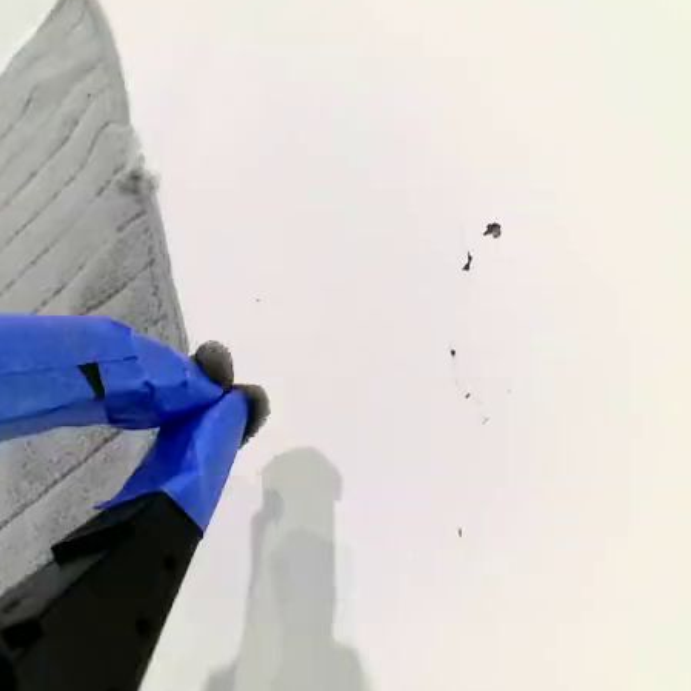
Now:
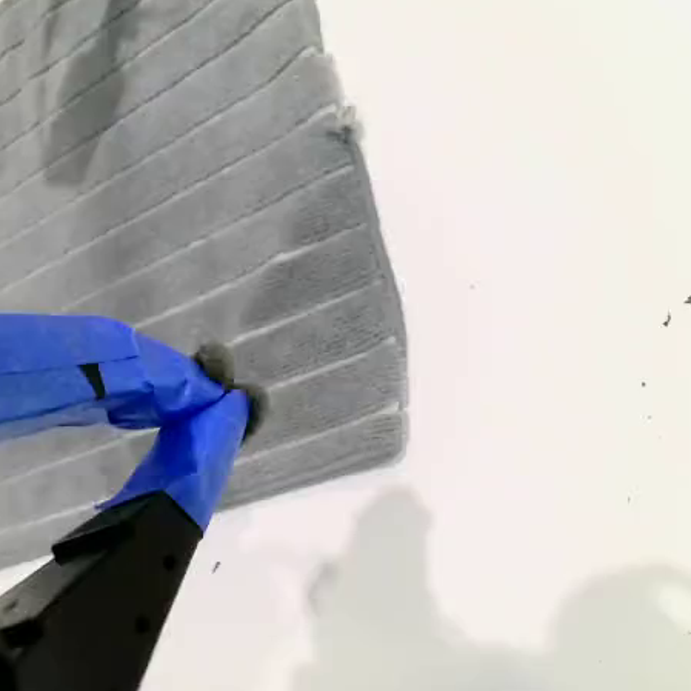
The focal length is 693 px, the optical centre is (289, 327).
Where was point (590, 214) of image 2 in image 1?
[369, 177]
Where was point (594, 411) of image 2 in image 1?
[400, 404]
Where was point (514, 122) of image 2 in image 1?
[290, 119]
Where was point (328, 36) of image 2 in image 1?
[129, 110]
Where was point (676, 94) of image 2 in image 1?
[439, 33]
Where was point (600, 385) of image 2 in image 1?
[403, 367]
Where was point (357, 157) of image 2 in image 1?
[148, 207]
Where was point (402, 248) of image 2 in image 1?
[186, 279]
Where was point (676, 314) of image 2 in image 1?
[477, 251]
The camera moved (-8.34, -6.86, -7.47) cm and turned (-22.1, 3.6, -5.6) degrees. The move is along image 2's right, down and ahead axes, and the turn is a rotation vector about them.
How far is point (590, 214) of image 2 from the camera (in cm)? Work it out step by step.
Match in image 1: (369, 177)
Lens distortion: small
Corrected for the turn = (369, 177) rotated by (22.1, -3.6, 5.6) degrees = (366, -135)
Shift in y = -135 - 214 = -349 px
Pixels from centre = -135 - 327 = -462 px
Depth = (focal length * move down - pixels from centre * move ahead) / shift = (693 * (-6.86) - (-462) * (-7.47)) / (-349) = (-4753.98 - 3451.14) / (-349) = -8205.12 / (-349) = 23.5 cm
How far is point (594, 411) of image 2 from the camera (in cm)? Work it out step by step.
Match in image 1: (400, 404)
Lens distortion: small
Corrected for the turn = (400, 404) rotated by (22.1, -3.6, 5.6) degrees = (363, 141)
Shift in y = 141 - 411 = -270 px
Pixels from centre = 141 - 327 = -186 px
Depth = (focal length * move down - pixels from centre * move ahead) / shift = (693 * (-6.86) - (-186) * (-7.47)) / (-270) = (-4753.98 - 1389.42) / (-270) = -6143.4 / (-270) = 22.8 cm
